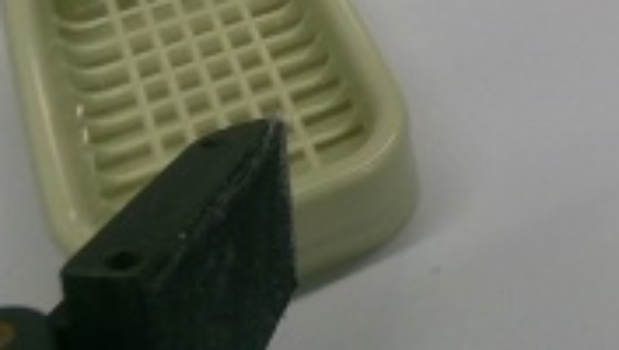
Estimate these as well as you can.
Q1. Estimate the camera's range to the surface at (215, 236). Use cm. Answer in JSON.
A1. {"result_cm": 8.0}

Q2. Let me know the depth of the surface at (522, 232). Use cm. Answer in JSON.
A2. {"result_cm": 19.7}

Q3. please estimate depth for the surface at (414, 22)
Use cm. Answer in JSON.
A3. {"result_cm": 24.5}

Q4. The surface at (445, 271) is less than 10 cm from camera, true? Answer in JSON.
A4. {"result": false}

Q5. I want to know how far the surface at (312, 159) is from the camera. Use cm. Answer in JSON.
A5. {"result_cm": 20.1}

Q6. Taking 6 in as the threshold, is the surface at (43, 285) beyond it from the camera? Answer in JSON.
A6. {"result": true}

